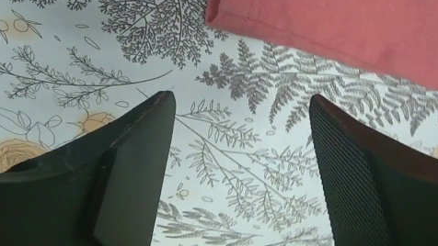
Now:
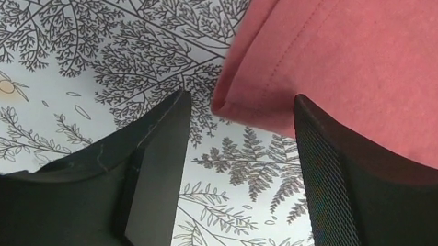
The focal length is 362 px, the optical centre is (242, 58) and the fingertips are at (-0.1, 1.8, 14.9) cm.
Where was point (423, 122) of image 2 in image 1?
[394, 18]
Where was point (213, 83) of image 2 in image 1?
[205, 2]
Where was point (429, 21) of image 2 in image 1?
out of view
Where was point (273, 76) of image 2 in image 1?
out of view
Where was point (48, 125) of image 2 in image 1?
[62, 59]
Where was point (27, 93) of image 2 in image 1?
[40, 30]
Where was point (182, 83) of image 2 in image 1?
[178, 5]
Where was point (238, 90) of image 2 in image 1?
[227, 5]
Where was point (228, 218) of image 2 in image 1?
[233, 132]
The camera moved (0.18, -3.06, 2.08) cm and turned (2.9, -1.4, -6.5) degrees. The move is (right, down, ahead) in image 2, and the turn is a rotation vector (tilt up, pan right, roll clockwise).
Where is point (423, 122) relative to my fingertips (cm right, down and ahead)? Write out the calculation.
Match in image 1: (394, 18)
Lens distortion: small
Without the rotation = (394, 18) rotated by (-2.9, 1.4, 6.5) degrees = (407, 54)
Shift in y = 54 - 122 = -68 px
Pixels from centre = 54 - 58 = -4 px
Depth = (focal length * move down - pixels from centre * move ahead) / shift = (362 * (-3.06) - (-4) * 2.08) / (-68) = (-1107.72 - (-8.32)) / (-68) = -1099.4 / (-68) = 16.2 cm
Right of the camera = (x - centre x) * depth / focal length = (423 - 242) * 16.2 / 362 = 8.1 cm
Down from the camera = (y - centre y) * depth / focal length = (122 - 58) * 16.2 / 362 = 2.9 cm
From the fingertips = (right, down, depth) - fingertips = (8.1, 2.9, 16.2) - (-0.1, 1.8, 14.9) = (8.2, 1.1, 1.3) cm
Would closing now pinch that exact spot? no
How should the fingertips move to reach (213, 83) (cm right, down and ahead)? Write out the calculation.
Match in image 1: (205, 2)
Lens distortion: small
Without the rotation = (205, 2) rotated by (-2.9, 1.4, 6.5) degrees = (220, 17)
Shift in y = 17 - 83 = -66 px
Pixels from centre = 17 - 58 = -41 px
Depth = (focal length * move down - pixels from centre * move ahead) / shift = (362 * (-3.06) - (-41) * 2.08) / (-66) = (-1107.72 - (-85.28)) / (-66) = -1022.44 / (-66) = 15.5 cm
Right of the camera = (x - centre x) * depth / focal length = (213 - 242) * 15.5 / 362 = -1.2 cm
Down from the camera = (y - centre y) * depth / focal length = (83 - 58) * 15.5 / 362 = 1.1 cm
From the fingertips = (right, down, depth) - fingertips = (-1.2, 1.1, 15.5) - (-0.1, 1.8, 14.9) = (-1.1, -0.7, 0.6) cm
Would closing now pinch that exact spot? maybe
